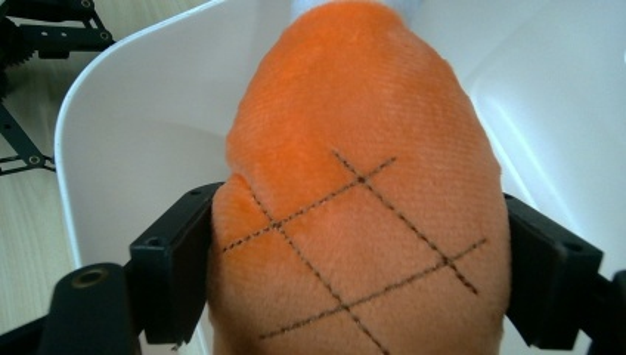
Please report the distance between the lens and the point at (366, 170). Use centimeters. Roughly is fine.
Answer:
7
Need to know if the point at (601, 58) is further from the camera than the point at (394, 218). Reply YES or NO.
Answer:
YES
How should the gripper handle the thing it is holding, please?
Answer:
Grip it gently but firmly, since its soft surface can squash under pressure.
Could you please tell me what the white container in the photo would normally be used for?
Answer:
Holding or storing things
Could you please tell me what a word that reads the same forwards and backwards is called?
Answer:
It is called a palindrome.
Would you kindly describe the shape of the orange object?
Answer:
It is rounded and oval, narrowing towards the top.
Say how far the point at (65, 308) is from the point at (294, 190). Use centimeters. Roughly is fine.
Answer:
4
